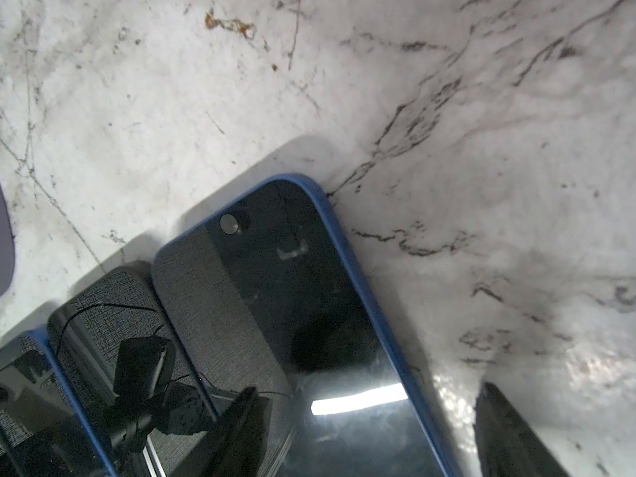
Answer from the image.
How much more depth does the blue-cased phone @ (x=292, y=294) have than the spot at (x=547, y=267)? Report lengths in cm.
roughly 2.3 centimetres
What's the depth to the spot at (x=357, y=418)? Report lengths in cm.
roughly 10.2 centimetres
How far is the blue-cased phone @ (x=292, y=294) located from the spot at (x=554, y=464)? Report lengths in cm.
roughly 7.2 centimetres
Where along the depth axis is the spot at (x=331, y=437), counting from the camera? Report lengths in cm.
roughly 10.8 centimetres
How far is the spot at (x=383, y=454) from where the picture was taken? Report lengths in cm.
roughly 10.1 centimetres
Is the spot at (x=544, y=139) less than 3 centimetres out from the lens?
no
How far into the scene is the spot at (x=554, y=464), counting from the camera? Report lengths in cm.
roughly 6.2 centimetres
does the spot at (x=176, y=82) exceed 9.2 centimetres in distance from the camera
yes
